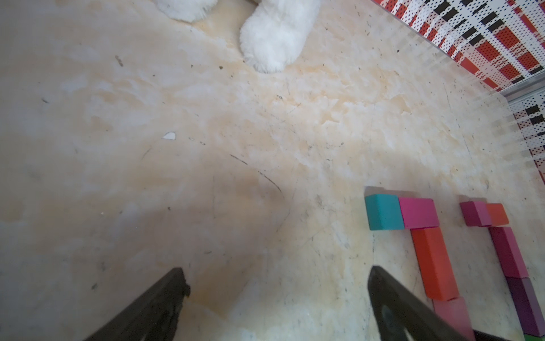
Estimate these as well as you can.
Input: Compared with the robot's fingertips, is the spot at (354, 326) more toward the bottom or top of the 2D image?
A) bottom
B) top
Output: A
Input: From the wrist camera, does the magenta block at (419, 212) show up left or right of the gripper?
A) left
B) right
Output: B
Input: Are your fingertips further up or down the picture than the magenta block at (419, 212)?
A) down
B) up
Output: A
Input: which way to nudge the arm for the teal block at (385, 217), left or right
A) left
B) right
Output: B
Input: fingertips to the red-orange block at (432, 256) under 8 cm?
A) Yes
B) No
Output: B
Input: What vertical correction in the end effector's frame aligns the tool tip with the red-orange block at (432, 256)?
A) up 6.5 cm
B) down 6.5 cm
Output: B
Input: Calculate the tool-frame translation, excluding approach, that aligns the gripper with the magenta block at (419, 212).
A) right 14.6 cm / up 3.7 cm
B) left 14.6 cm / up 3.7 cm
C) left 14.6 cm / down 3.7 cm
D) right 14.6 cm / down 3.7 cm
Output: D
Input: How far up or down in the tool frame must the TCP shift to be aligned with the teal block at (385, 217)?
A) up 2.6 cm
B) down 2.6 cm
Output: B
